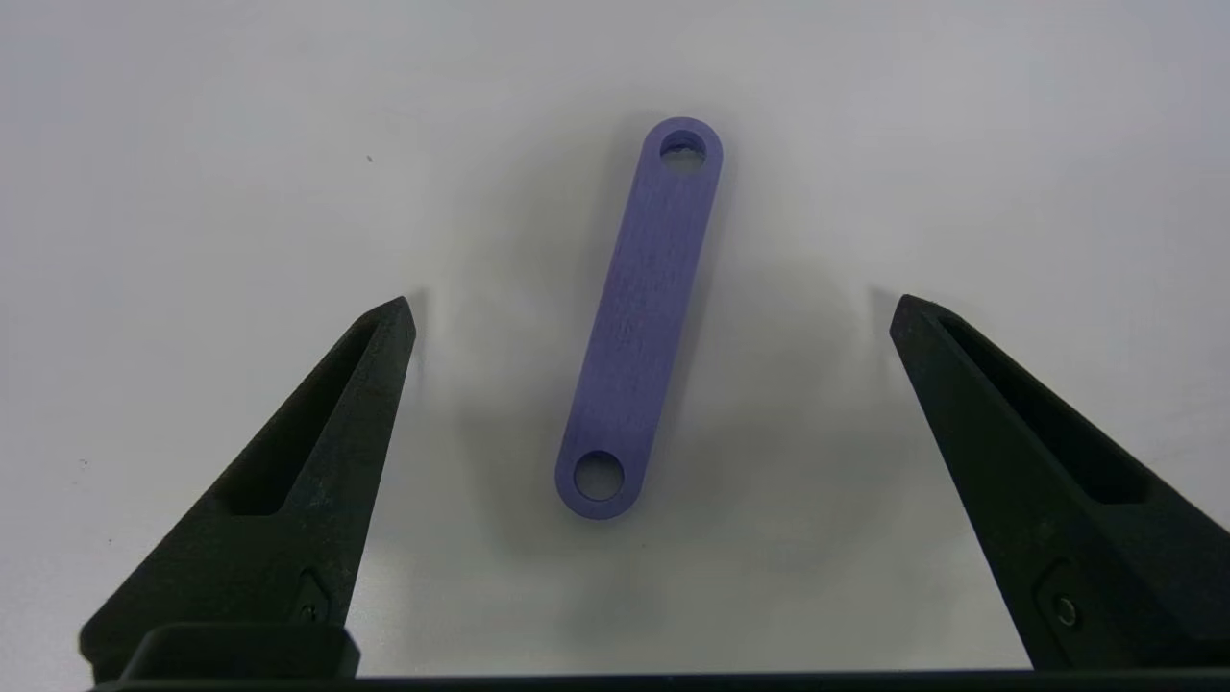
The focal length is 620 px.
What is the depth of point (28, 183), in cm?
14.3
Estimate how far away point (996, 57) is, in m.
0.148
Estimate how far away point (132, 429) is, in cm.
13.2
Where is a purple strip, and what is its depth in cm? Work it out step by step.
Location: (640, 317)
Edge pixels: (587, 518), (694, 119)
Span in pixels = sqrt((694 - 587)^2 + (518 - 119)^2) = 413 px
Actual span: about 8.8 cm
Depth = focal length * actual span / span in pixels = 620 * 8.8 / 413 = 13.2 cm
